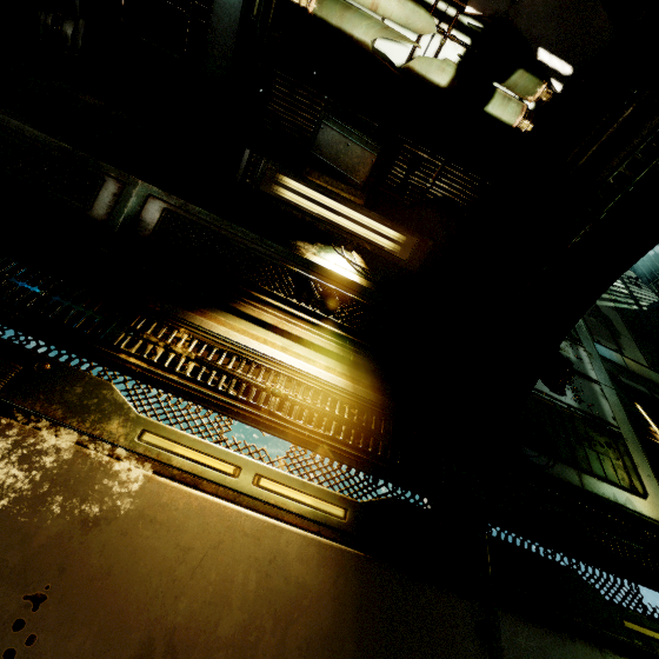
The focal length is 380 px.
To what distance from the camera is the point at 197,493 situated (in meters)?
2.28

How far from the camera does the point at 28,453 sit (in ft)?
6.81

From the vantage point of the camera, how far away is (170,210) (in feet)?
10.7

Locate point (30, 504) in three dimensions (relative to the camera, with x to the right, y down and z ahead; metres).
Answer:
(-1.52, 0.88, 1.95)

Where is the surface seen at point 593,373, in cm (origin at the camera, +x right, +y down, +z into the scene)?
(351, 58, 502)

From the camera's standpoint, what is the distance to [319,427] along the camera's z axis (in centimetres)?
289

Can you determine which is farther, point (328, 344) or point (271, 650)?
point (328, 344)

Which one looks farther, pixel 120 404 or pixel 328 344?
pixel 328 344

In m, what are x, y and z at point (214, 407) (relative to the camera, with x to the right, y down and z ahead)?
(-0.81, 0.55, 2.68)

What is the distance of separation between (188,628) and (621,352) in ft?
27.6

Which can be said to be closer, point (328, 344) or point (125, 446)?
point (125, 446)

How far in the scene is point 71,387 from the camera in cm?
233

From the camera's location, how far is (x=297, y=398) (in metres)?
2.95

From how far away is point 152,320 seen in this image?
9.44 feet

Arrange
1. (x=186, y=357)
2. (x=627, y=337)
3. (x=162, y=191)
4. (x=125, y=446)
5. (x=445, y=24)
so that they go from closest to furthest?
(x=125, y=446) → (x=186, y=357) → (x=162, y=191) → (x=445, y=24) → (x=627, y=337)

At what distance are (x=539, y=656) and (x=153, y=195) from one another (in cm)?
439

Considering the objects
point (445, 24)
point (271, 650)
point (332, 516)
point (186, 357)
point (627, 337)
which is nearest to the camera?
point (271, 650)

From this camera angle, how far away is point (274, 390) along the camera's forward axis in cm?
292

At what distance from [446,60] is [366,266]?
2299 millimetres

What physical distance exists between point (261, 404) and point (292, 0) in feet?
12.8

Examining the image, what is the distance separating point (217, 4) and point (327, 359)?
12.5 ft

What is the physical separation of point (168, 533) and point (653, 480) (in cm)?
479

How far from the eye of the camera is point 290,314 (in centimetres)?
344
